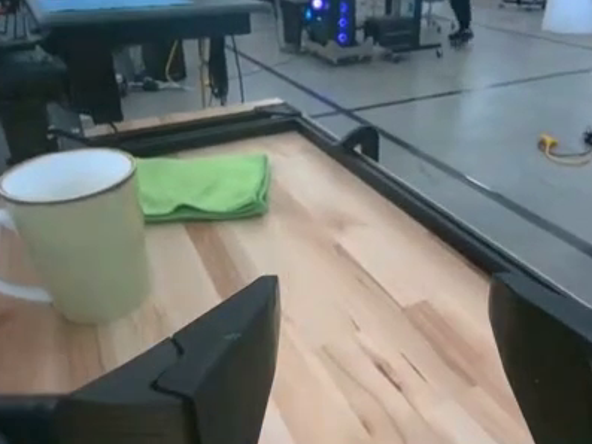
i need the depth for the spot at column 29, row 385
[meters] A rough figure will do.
The spot at column 29, row 385 sits about 0.36 m away.
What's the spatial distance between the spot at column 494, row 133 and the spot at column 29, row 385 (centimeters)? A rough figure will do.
Around 314 cm, point to point.
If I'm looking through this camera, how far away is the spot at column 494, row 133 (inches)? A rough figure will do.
That's 120 in.
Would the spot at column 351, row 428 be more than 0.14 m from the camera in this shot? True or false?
true
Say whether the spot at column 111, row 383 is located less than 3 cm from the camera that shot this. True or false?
false
